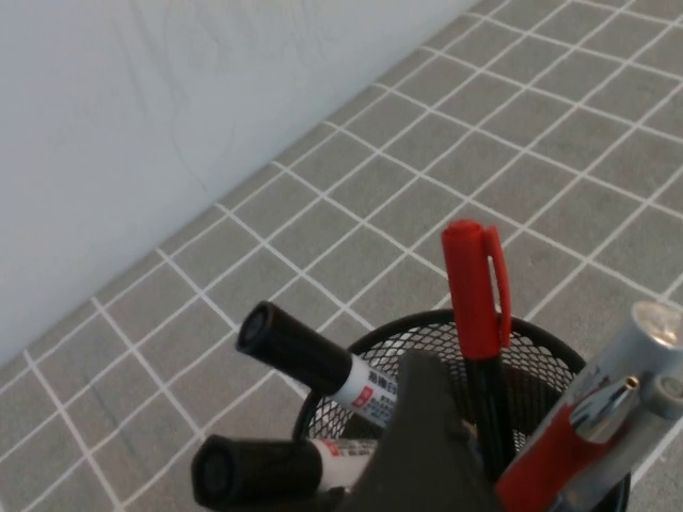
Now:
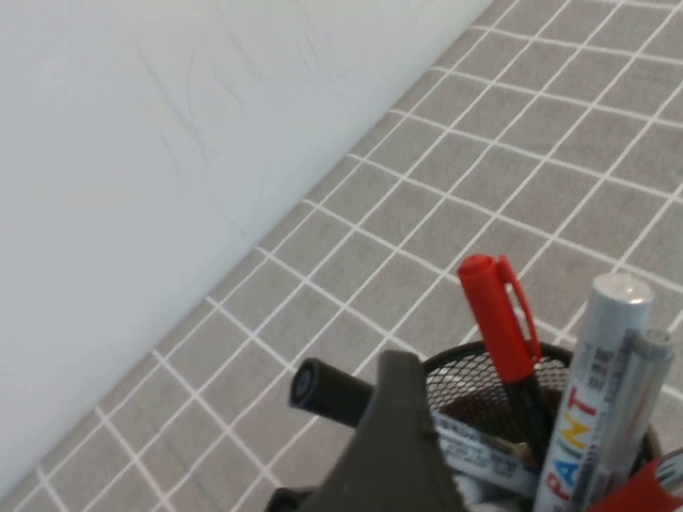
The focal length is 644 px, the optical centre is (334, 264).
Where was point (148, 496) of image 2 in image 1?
[72, 450]
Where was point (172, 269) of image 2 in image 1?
[123, 213]
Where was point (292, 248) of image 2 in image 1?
[254, 208]
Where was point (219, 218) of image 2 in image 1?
[181, 167]
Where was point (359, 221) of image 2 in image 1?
[327, 189]
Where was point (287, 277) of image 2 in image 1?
[245, 238]
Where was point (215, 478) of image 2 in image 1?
[142, 435]
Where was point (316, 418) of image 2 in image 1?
[258, 384]
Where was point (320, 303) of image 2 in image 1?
[277, 267]
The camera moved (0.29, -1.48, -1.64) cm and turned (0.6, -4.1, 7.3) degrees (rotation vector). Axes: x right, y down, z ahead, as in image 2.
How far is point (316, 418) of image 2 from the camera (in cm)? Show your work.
In image 1: (258, 384)
Lens distortion: small
With the camera's turn undone = (258, 384) rotated by (-0.6, 4.1, -7.3) degrees = (320, 396)
Disparity in y = 396 − 418 = -22 px
Pixels from centre = 396 − 264 = 132 px
Depth = (focal length × move down − pixels from centre × move ahead) / disparity = (644 × (-1.48) − 132 × (-1.64)) / (-22) = (-953.12 − (-216.48)) / (-22) = -736.64 / (-22) = 33.5 cm
